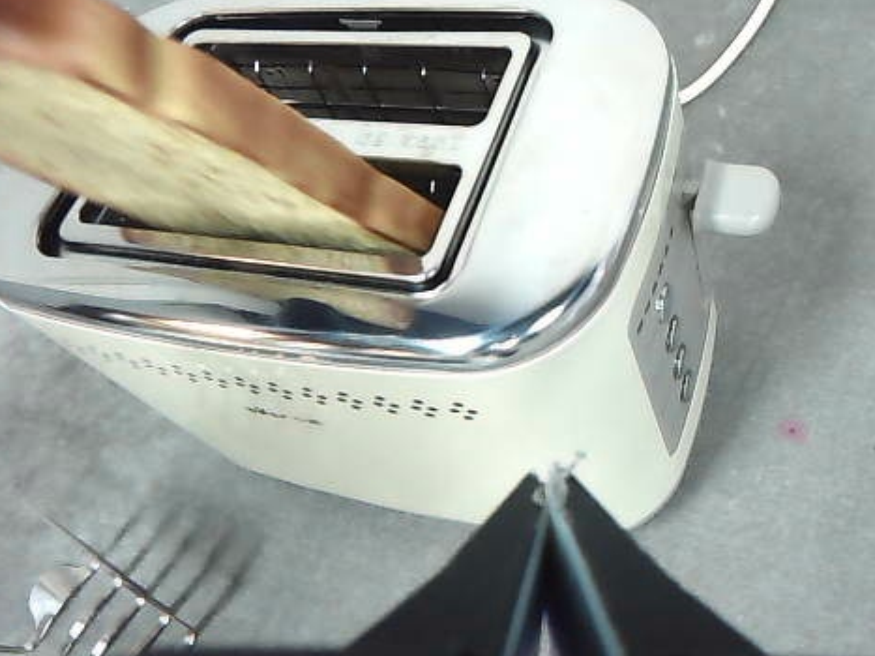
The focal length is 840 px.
Question: In the wrist camera image, does the gripper need to move up or down to point straight at the spot near 177,143?
Answer: Shift up, then it points at the spot near 177,143.

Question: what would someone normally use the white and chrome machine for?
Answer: it's normally used for browning slices of bread.

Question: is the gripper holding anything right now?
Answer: no, the dark jaws at the bottom don't appear to be holding anything.

Question: Where does the spot near 62,621 sit laterally compared with the fingertips? Round it.
Answer: Roughly 10 in left.

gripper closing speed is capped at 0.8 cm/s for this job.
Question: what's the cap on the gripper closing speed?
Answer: 0.8 cm/s

Question: Estimate the vertical offset, in the gripper frame, from the end-effector axis to the spot near 62,621. Round it.
Answer: Jog 9 in down.

Question: Where does the spot near 177,143 sit laterally compared with the fingertips? Round it.
Answer: My estimate is 4 in left.

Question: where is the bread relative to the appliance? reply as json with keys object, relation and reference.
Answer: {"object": "bread", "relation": "in", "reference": "toaster"}

